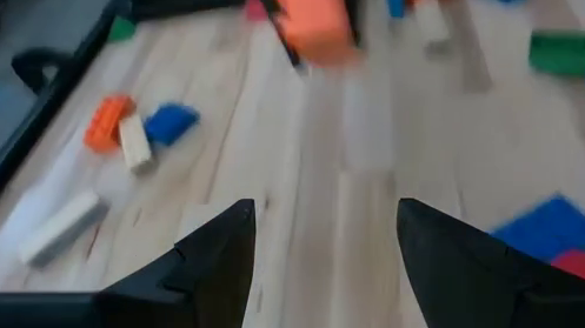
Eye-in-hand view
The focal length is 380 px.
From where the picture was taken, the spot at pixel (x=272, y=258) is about 0.282 m away.
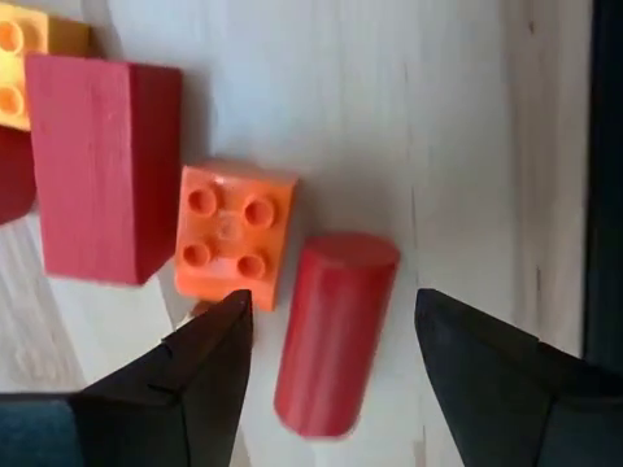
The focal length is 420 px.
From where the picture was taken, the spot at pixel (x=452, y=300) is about 0.098 m away.
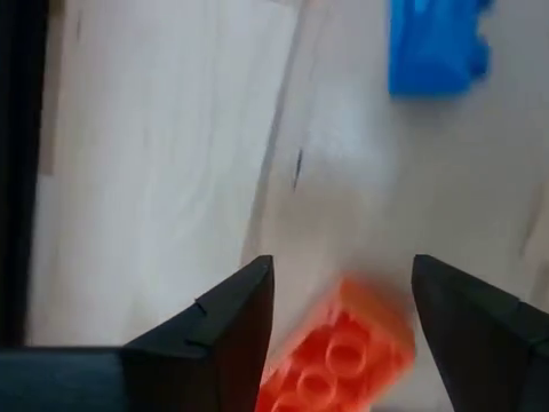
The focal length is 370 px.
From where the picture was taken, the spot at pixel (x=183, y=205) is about 0.142 m away.
